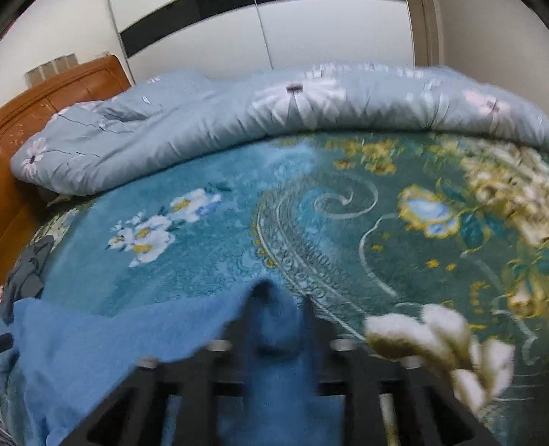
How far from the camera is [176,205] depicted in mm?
342

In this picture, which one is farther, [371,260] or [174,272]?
[174,272]

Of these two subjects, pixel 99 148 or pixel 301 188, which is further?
pixel 99 148

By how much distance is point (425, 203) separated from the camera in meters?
0.222

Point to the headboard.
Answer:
(34, 101)

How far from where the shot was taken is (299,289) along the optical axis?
18.7 centimetres

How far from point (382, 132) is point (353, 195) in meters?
0.206

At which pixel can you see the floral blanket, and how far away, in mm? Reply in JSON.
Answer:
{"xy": [316, 217], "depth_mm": 245}

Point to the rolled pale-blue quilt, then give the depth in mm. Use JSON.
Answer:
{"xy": [241, 108], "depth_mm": 429}

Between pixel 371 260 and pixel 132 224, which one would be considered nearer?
pixel 371 260

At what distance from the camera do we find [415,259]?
176 mm

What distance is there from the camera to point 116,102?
689 mm

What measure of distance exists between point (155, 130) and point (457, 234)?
67.3 cm

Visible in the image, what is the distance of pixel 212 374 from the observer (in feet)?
0.201

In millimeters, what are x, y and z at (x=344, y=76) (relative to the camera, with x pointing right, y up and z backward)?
(157, 343, -438)

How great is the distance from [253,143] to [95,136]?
0.628m

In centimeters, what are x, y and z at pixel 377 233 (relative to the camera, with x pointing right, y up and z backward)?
(10.1, -0.9, -21.0)

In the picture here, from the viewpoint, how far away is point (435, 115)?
0.320m

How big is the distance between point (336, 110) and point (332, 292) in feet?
1.066

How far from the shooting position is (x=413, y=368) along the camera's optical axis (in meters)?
0.058
